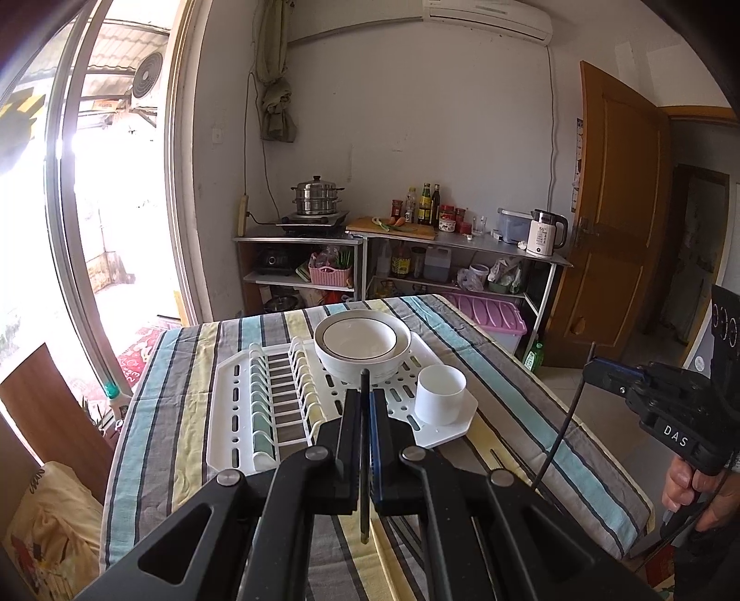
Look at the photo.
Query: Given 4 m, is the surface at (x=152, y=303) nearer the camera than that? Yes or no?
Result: Yes
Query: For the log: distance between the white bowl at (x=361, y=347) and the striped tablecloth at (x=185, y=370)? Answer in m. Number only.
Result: 0.34
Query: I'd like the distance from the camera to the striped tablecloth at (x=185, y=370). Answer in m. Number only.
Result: 0.46
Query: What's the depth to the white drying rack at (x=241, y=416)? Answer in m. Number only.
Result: 0.38
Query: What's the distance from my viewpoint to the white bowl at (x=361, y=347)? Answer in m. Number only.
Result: 0.47
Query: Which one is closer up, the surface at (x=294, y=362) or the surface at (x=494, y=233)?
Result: surface at (x=294, y=362)
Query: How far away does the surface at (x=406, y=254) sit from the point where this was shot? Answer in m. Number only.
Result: 1.68
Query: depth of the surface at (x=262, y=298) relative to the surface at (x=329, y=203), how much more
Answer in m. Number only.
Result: 0.31
